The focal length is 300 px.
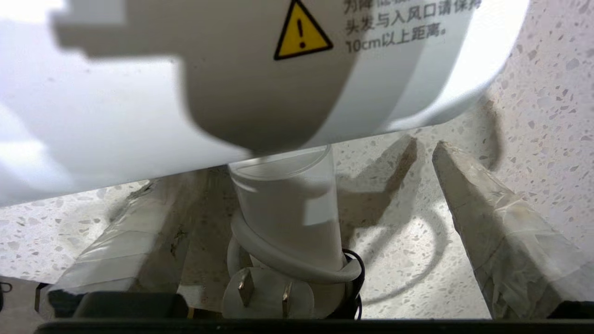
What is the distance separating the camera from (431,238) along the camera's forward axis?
0.177 metres

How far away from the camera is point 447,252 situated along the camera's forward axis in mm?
186

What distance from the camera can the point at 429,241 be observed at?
0.178 m

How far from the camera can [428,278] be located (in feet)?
0.636

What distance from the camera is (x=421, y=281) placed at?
0.637 ft

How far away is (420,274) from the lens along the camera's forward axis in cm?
19.1

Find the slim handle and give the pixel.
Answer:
(287, 208)
